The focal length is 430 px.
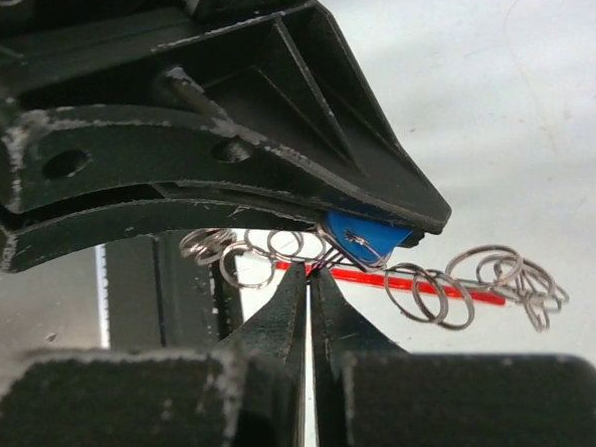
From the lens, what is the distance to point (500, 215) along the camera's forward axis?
1.227ft

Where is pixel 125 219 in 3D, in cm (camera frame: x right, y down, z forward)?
(-4.0, -0.1, 10.2)

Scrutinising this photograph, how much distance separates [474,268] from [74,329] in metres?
0.398

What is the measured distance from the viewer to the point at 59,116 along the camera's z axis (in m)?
0.066

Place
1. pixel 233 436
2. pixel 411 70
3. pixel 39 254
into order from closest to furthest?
pixel 233 436, pixel 39 254, pixel 411 70

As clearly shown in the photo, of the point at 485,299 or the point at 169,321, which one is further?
the point at 169,321

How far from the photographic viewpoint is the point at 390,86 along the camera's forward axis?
422 mm

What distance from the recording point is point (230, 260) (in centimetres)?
42.8

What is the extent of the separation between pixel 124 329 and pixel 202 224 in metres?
0.365

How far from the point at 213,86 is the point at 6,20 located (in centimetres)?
4.7

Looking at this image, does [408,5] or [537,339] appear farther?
[408,5]

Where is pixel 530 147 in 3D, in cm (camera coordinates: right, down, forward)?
(20.8, -6.8, 37.8)

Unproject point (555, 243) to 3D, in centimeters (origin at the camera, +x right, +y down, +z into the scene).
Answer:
(21.9, 1.7, 35.8)

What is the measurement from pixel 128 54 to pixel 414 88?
0.380m

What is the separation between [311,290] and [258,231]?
12.69 inches

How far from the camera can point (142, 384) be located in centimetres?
3.3

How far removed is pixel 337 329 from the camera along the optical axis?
3.40 inches

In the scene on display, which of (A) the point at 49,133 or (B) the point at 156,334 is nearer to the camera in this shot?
(A) the point at 49,133

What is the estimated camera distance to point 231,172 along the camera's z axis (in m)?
0.099

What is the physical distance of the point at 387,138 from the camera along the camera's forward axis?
0.135 meters

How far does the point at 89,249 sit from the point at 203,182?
420 mm

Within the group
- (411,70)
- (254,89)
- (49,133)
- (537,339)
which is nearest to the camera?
(49,133)

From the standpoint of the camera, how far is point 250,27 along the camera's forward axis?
0.344ft
